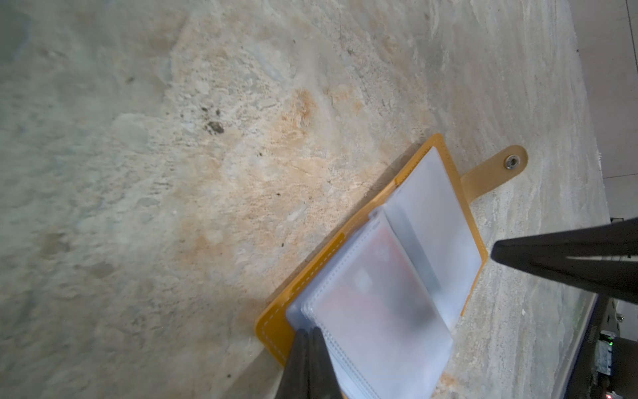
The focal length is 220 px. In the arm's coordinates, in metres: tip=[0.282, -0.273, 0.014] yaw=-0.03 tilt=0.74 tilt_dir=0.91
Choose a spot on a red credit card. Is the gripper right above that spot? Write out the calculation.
Red credit card: pixel (389, 248)
Spot straight below the gripper: (295, 334)
Gap right in the picture ≈ 0.047 m
Gap up in the picture ≈ 0.035 m
Picture right, in the arm's axes = (cos(yaw), sin(yaw)) = (cos(-0.03), sin(-0.03)) = (1.000, -0.030)
Picture up, in the arm's axes = (-sin(yaw), cos(yaw)) = (0.030, 1.000)
Move = gap right · picture right + gap up · picture up = 0.047 · (1.000, -0.030) + 0.035 · (0.030, 1.000) = (0.048, 0.034) m
New position = tip + move = (0.282, -0.273) + (0.048, 0.034) = (0.330, -0.239) m
Length of the move = √(0.048² + 0.034²) = 0.059 m
Lined up (within 0.02 m)? 0.059 ≥ 0.02, so no
